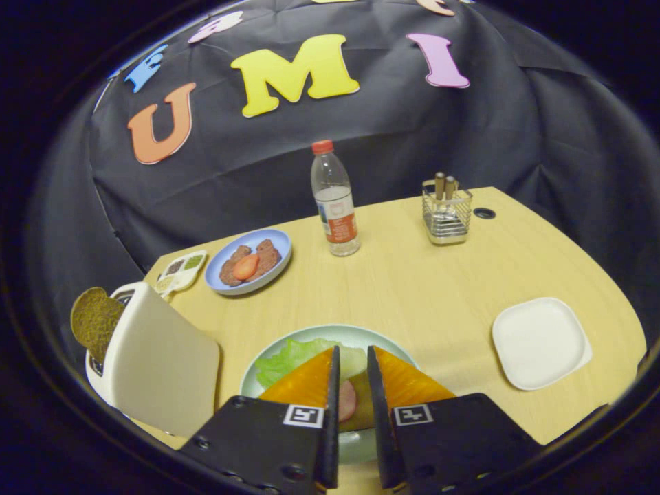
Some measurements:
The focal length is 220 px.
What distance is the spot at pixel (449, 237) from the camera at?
about 0.363 m
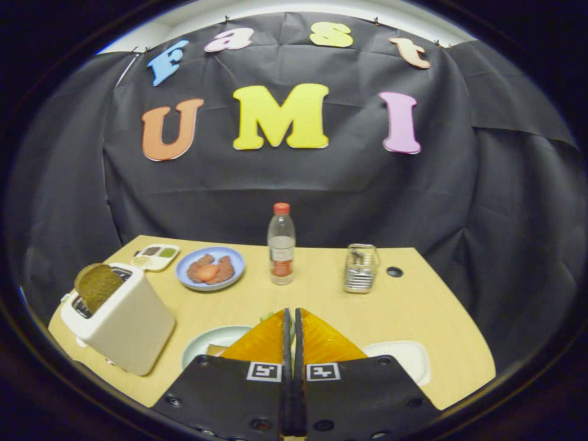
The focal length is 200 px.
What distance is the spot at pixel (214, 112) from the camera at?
about 0.630 m
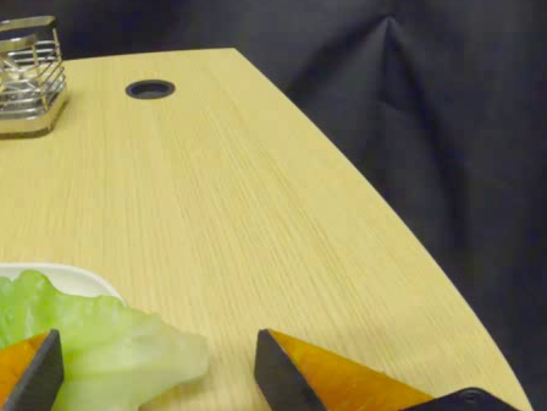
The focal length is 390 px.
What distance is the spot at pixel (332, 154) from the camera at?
about 0.318 m
